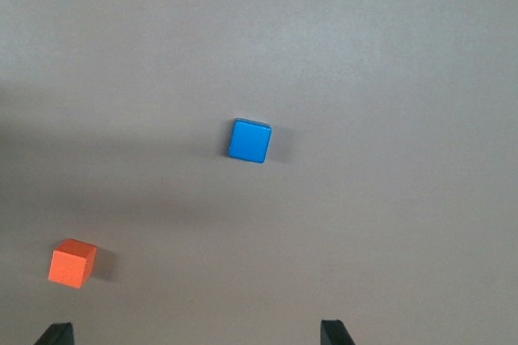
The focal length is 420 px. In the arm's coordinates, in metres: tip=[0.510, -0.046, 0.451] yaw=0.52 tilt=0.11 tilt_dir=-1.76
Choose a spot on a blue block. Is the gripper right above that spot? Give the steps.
Blue block: at (250, 141)
Spot straight below the gripper: (236, 159)
Gap right in the picture ≈ 0.018 m
Gap up in the picture ≈ 0.024 m
Picture right, in the arm's axes = (cos(yaw), sin(yaw)) = (cos(0.52), sin(0.52)) = (0.868, 0.497)
Picture up, in the arm's axes = (-sin(yaw), cos(yaw)) = (-0.497, 0.868)
Move = gap right × picture right + gap up × picture up = 0.018 × (0.868, 0.497) + 0.024 × (-0.497, 0.868) = (0.004, 0.030) m
Goal = tip + move = (0.510, -0.046) + (0.004, 0.030) = (0.514, -0.016) m
Length of the move = √(0.004² + 0.030²) = 0.030 m
Lined up (within 0.02 m)? 0.030 ≥ 0.02, so no
